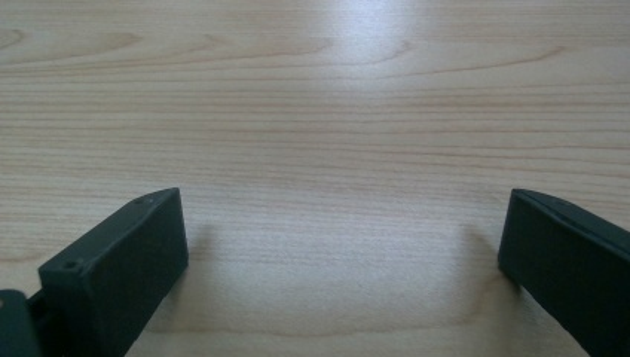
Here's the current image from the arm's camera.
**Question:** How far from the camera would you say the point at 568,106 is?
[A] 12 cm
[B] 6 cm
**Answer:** A

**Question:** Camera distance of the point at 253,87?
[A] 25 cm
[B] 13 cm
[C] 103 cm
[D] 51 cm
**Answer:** B

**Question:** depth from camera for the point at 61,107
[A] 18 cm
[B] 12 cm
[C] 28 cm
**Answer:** B

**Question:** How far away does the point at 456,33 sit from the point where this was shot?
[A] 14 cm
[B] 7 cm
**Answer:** A

